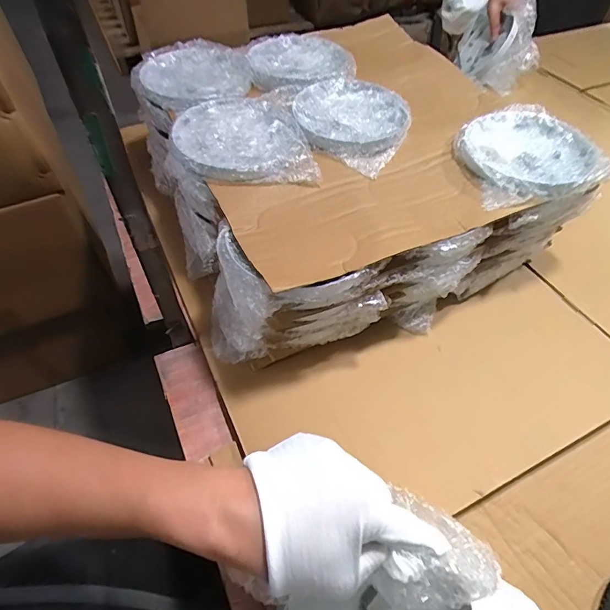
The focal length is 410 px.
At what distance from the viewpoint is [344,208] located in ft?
1.35

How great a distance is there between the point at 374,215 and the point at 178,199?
0.861 feet

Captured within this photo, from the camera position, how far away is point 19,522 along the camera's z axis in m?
0.26

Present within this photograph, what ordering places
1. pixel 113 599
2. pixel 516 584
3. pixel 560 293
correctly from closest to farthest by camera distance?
pixel 516 584 → pixel 113 599 → pixel 560 293

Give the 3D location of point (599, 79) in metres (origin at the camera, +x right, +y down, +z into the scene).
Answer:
(0.586, -0.450, 0.825)

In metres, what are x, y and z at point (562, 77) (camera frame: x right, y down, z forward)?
(0.497, -0.437, 0.798)

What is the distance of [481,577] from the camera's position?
0.871 ft

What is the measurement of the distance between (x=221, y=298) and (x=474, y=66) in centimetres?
75.7

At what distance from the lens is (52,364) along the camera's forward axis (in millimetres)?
1038

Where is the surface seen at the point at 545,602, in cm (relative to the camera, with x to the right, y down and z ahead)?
(19.9, 24.6, 34.3)

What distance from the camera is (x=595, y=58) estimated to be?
0.87 m

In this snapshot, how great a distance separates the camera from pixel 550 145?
466mm

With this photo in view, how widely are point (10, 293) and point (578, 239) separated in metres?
1.02

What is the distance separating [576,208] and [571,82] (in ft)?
1.71

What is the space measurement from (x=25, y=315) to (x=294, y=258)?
79.3cm

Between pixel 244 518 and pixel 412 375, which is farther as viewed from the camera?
pixel 412 375

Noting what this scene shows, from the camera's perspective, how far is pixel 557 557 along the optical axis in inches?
14.29

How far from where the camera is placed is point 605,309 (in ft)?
1.69

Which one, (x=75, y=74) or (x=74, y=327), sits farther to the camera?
(x=74, y=327)

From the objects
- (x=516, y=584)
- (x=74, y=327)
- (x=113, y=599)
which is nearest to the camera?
(x=516, y=584)

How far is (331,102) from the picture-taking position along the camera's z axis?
0.50m

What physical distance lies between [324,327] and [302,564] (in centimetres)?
22.0

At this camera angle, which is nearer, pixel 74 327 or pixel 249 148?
pixel 249 148
